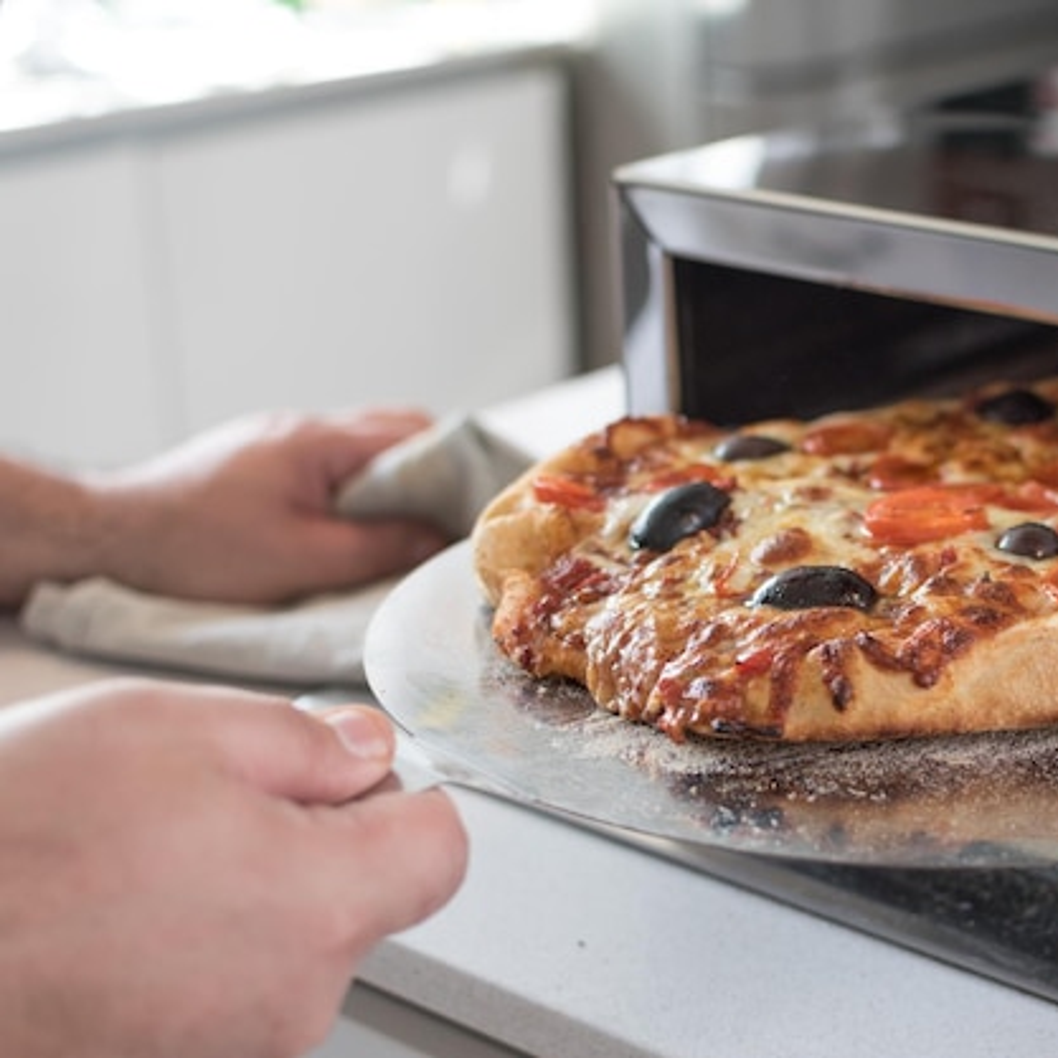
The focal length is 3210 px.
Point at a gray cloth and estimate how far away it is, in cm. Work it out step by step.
Position in the image: (300, 627)
Edge pixels: (62, 648), (529, 460)
Apparent size = √((529 - 62)² + (648 - 460)²) = 503 px
True size ≈ 17.5 cm
Depth = focal length · true size / apparent size = 3210 · 17.5 / 503 = 111.7 cm
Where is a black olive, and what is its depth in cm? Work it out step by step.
Position in the image: (815, 589)
Edge pixels: (757, 589), (876, 589)
Apparent size = 876 - 757 = 119 px
True size ≈ 3.1 cm
Depth = focal length · true size / apparent size = 3210 · 3.1 / 119 = 83.6 cm
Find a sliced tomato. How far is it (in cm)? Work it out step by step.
Position in the image: (929, 513)
Edge pixels: (866, 523), (998, 493)
Apparent size = √((998 - 866)² + (523 - 493)²) = 135 px
True size ≈ 3.7 cm
Depth = focal length · true size / apparent size = 3210 · 3.7 / 135 = 88.0 cm
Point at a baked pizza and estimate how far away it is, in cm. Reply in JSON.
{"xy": [945, 561], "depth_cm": 85.3}
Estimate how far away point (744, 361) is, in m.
1.001
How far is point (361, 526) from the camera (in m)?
1.161
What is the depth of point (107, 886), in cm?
69.5
